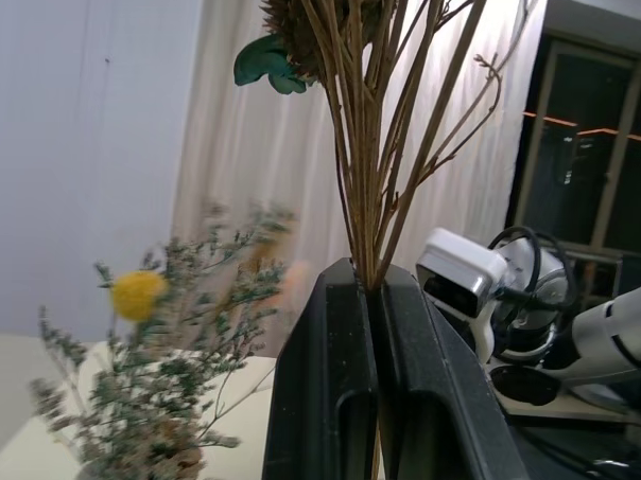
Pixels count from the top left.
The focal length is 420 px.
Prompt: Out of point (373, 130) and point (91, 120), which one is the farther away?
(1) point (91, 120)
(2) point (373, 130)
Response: 1

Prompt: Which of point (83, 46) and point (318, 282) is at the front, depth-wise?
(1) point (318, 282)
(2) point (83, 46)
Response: 1

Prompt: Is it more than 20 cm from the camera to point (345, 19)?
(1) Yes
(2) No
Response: 2

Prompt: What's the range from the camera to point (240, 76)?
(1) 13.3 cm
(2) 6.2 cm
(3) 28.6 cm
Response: 1

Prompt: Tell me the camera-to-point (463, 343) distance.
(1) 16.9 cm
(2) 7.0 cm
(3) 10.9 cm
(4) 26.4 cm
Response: 2

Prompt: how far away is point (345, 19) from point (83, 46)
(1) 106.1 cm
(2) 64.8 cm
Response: 1

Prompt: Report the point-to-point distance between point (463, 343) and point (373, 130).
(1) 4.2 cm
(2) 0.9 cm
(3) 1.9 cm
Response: 1

